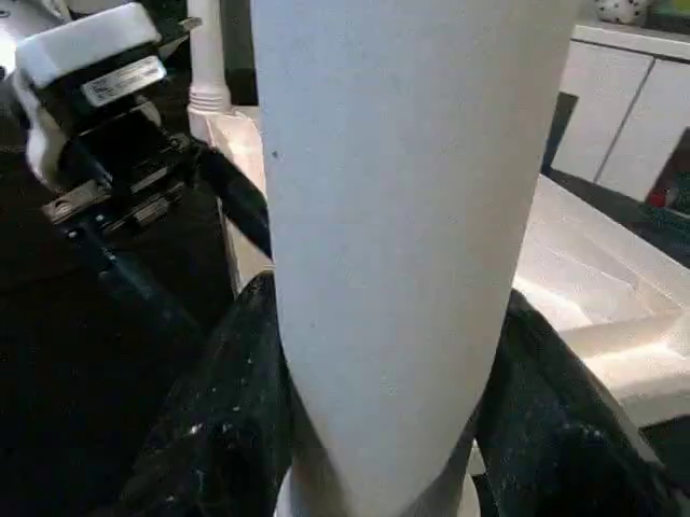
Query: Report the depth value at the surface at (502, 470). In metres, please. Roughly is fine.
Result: Roughly 0.07 metres from the viewpoint.
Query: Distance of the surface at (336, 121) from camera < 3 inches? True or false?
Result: True
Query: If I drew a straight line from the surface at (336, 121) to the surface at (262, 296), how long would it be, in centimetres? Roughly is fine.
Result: My estimate is 4 centimetres.
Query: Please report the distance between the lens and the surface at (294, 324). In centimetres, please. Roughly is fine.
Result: Its depth is about 7 centimetres.
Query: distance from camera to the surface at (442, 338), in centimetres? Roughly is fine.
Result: It's about 6 centimetres away.
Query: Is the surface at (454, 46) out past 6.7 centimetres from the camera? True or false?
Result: False
